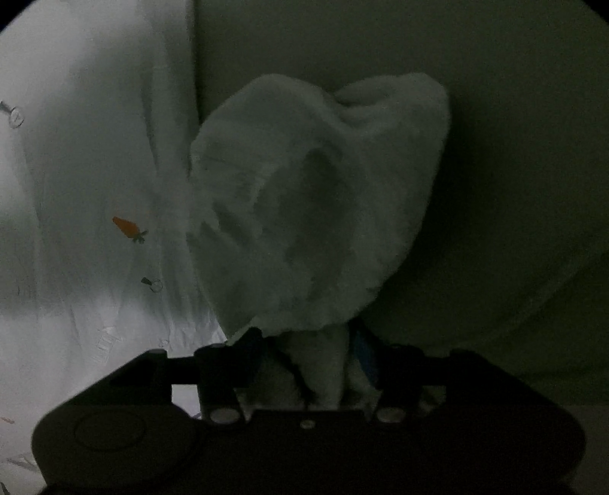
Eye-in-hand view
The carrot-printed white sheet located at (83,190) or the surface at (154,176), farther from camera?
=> The surface at (154,176).
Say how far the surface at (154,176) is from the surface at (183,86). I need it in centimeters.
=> 12.0 cm.
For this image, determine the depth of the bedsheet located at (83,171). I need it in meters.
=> 0.235 m.
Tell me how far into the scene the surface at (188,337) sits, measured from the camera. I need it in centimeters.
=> 53.7 cm.
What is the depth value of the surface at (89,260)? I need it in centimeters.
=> 30.8 cm.
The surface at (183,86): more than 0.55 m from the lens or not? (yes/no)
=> No.
